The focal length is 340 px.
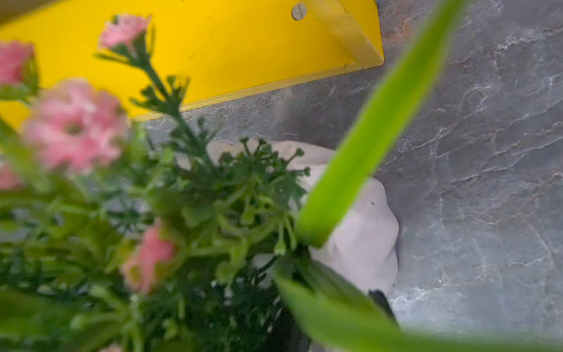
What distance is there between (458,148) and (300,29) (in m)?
0.103

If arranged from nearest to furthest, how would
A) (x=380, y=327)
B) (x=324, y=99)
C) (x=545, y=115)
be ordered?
(x=380, y=327)
(x=545, y=115)
(x=324, y=99)

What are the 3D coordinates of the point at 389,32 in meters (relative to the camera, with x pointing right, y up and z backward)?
(0.058, 0.072, -0.167)

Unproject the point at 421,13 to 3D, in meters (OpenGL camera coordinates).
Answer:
(0.073, 0.079, -0.159)

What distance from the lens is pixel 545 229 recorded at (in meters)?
0.136

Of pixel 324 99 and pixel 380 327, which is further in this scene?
pixel 324 99

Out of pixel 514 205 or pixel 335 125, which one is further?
pixel 335 125

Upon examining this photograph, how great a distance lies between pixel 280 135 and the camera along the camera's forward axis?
200 millimetres

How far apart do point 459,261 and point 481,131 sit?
0.058 meters

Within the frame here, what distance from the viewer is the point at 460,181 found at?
0.152 meters

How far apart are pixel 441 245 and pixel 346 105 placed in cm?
8.2

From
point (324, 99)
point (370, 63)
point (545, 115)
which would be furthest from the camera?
point (324, 99)

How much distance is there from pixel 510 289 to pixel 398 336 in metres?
0.105

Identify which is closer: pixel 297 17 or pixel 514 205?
pixel 514 205

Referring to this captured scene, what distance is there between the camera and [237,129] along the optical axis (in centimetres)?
21.6

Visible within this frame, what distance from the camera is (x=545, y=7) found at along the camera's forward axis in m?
0.131

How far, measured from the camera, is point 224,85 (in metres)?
0.207

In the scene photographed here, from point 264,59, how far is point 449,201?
123 mm

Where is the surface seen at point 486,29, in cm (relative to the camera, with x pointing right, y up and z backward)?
(10.0, 6.6, -14.4)

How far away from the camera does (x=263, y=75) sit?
193 mm

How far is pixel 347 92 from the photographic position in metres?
0.180

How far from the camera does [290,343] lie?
0.079 meters

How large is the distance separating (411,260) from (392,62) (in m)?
0.094
